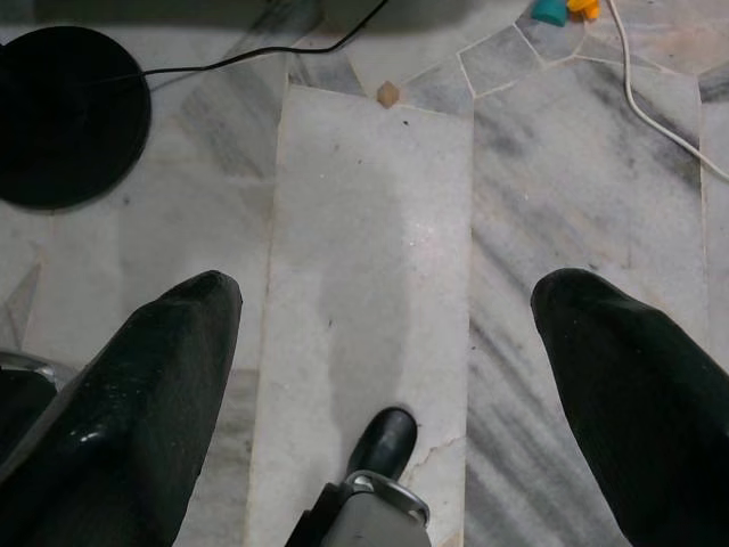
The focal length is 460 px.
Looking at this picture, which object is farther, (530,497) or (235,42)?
(235,42)

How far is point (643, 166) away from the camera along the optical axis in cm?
65.5

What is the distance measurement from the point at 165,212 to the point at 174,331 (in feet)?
2.218

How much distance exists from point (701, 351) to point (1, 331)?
85.6cm

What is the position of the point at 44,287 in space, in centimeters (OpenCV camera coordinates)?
(-47.7, 2.6, 68.5)

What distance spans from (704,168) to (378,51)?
496 millimetres

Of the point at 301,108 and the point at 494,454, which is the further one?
the point at 301,108

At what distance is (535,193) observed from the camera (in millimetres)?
658

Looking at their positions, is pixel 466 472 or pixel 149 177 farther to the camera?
pixel 149 177

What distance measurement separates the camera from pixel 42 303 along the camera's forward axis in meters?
0.683

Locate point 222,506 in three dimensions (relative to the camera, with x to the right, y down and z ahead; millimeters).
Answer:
(-193, 319, 624)

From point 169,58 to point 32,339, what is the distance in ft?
1.542

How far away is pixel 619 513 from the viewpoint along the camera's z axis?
7.3 cm

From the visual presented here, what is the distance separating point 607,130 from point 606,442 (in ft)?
2.312

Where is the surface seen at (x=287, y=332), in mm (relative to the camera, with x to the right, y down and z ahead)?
(-109, 87, 649)

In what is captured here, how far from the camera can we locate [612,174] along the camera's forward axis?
0.656m

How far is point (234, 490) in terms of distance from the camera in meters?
0.625

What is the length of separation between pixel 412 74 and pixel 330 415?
0.506 metres

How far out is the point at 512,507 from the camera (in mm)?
603

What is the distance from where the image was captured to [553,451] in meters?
0.608

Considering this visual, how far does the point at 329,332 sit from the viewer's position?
645mm
